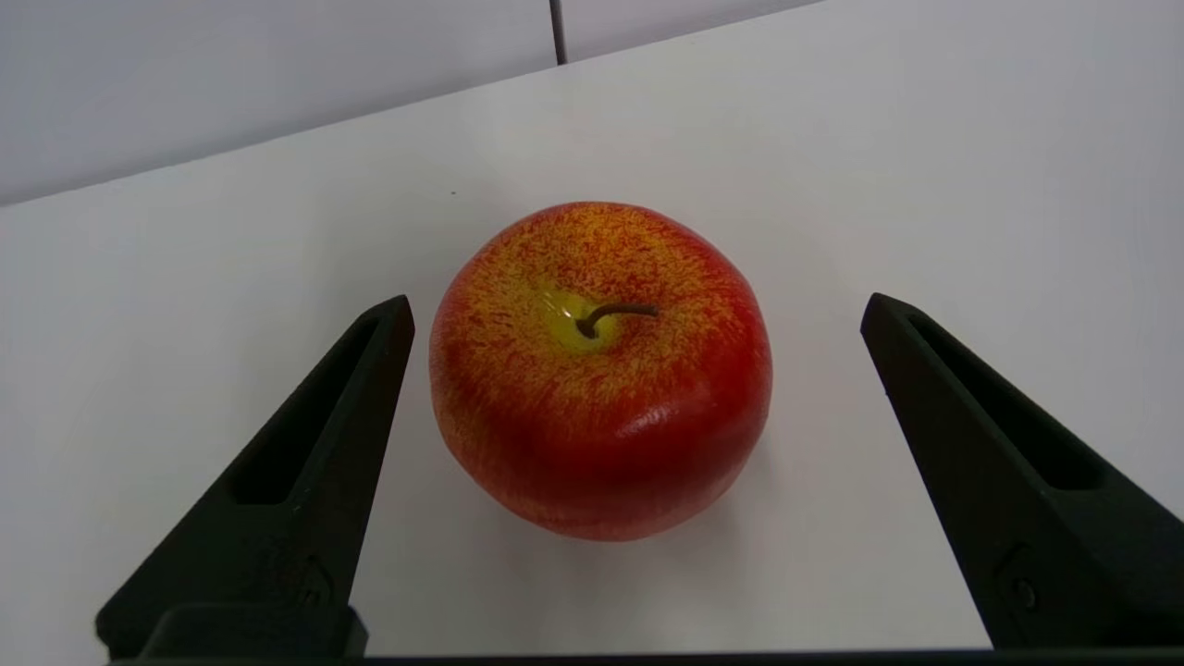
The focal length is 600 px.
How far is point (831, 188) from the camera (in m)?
0.232
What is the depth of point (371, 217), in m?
0.233
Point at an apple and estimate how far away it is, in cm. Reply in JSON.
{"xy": [601, 370], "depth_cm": 12.0}
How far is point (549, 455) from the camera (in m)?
0.117
